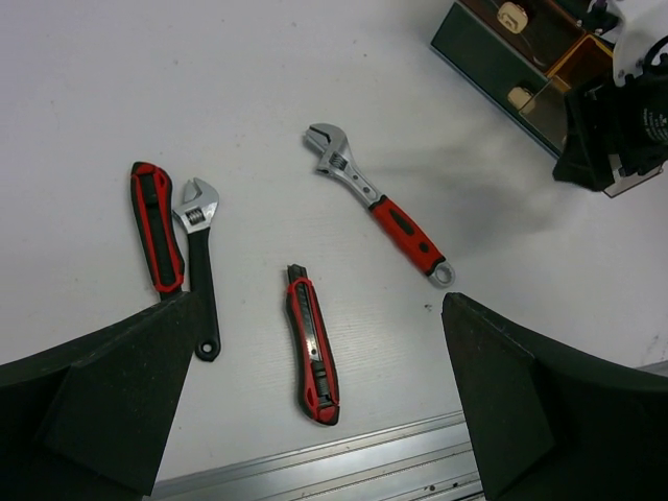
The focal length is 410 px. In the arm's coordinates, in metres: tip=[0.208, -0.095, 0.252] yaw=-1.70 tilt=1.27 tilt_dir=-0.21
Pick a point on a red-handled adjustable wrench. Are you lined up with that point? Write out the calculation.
Red-handled adjustable wrench: at (337, 164)
Going straight down, the gripper lands at: (260, 372)
Error right in the picture: about 0.074 m
Error up in the picture: about 0.239 m
Picture right, in the arm's axes = (cos(yaw), sin(yaw)) = (cos(-1.70), sin(-1.70)) = (-0.129, -0.992)
Picture up, in the arm's axes = (-sin(yaw), cos(yaw)) = (0.992, -0.129)
Move = error right * picture right + error up * picture up = 0.074 * (-0.129, -0.992) + 0.239 * (0.992, -0.129) = (0.228, -0.104) m
Goal = tip + move = (0.208, -0.095) + (0.228, -0.104) = (0.436, -0.199) m
Length of the move = sqrt(0.228^2 + (-0.104)^2) = 0.251 m
Lined up (within 0.02 m)? 0.251 >= 0.02, so no
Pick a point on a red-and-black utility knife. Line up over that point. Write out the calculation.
Red-and-black utility knife: at (318, 381)
Going straight down, the gripper lands at: (260, 372)
Error right in the picture: about 0.053 m
Error up in the picture: about -0.008 m
Picture right, in the arm's axes = (cos(yaw), sin(yaw)) = (cos(-1.70), sin(-1.70)) = (-0.129, -0.992)
Picture up, in the arm's axes = (-sin(yaw), cos(yaw)) = (0.992, -0.129)
Move = error right * picture right + error up * picture up = 0.053 * (-0.129, -0.992) + (-0.008) * (0.992, -0.129) = (-0.015, -0.052) m
Goal = tip + move = (0.208, -0.095) + (-0.015, -0.052) = (0.193, -0.147) m
Length of the move = sqrt((-0.015)^2 + (-0.052)^2) = 0.054 m
Lined up before the move (within 0.02 m)? 0.054 >= 0.02, so no
